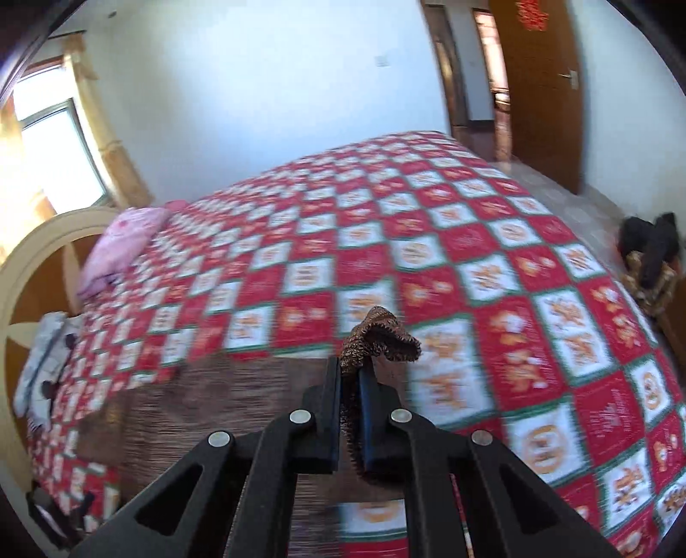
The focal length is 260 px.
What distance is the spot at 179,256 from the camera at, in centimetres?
73.5

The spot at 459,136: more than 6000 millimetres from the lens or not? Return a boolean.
false

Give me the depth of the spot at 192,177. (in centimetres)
178.5

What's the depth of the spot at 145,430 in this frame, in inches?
11.3

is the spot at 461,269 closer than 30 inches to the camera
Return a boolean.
true

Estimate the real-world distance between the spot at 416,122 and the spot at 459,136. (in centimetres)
173.8

